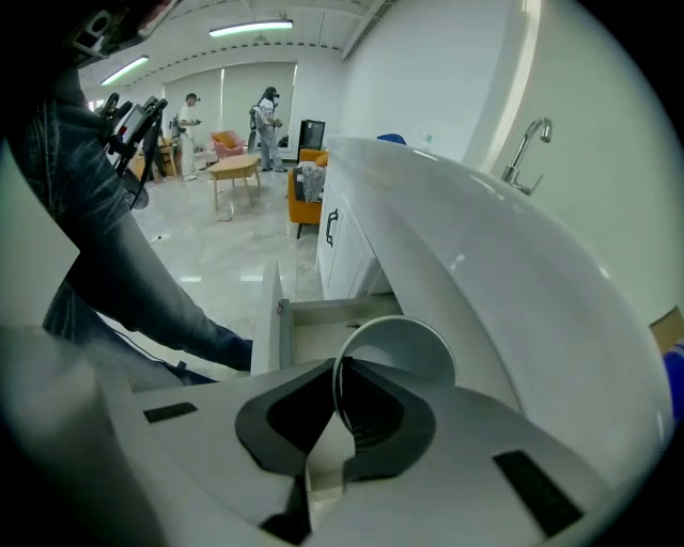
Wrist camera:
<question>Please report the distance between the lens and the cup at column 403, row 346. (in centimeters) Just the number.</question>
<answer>11.6</answer>
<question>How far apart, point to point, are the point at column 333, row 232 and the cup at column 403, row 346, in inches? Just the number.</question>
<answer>18.1</answer>
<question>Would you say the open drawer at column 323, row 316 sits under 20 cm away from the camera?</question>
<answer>no</answer>
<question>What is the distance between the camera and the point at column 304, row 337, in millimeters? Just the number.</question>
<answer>269</answer>
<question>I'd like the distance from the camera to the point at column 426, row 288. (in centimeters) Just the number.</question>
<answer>13.4</answer>
